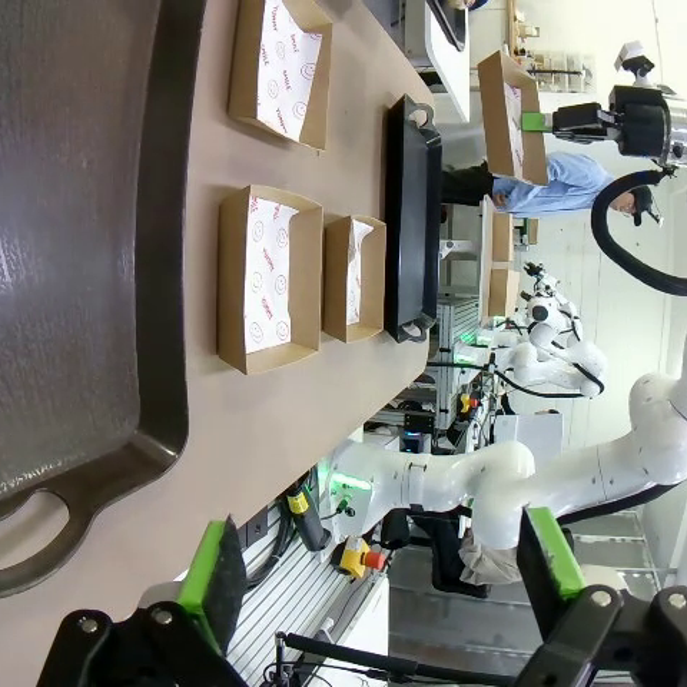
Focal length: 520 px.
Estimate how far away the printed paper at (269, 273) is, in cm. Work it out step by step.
True size ≈ 13.0 cm
Edge pixels: (265, 348), (273, 202)
Size in the image = sqrt((273 - 265)^2 + (348 - 202)^2) = 146 px
Distance = focal length * true size / size in the image = 520 * 13.0 / 146 = 46.3 cm
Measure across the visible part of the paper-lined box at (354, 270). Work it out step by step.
True size ≈ 15.3 cm
Edge pixels: (354, 216), (354, 339)
Size in the image = 339 - 216 = 123 px
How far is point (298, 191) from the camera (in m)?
0.520
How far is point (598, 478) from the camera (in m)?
0.798
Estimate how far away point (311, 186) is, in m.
0.548
